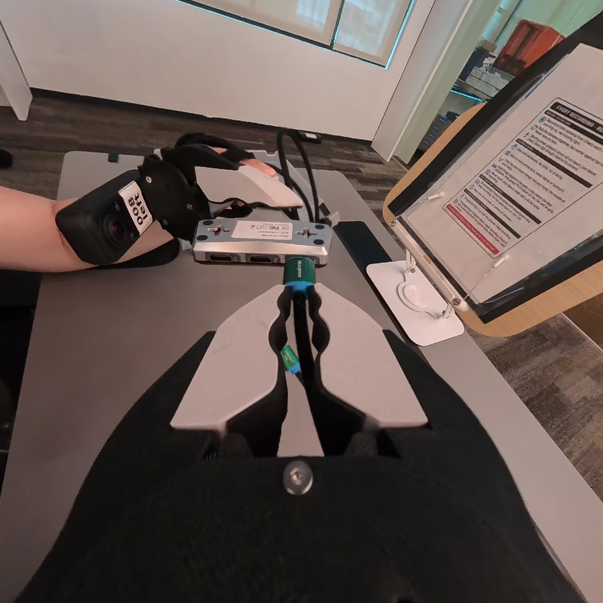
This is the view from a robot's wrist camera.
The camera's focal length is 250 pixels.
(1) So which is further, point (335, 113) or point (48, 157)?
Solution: point (335, 113)
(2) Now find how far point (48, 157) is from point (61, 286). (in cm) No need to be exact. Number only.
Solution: 193
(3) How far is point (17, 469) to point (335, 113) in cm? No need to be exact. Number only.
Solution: 358
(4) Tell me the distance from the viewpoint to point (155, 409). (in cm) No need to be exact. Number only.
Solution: 7
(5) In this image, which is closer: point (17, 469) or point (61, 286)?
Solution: point (17, 469)
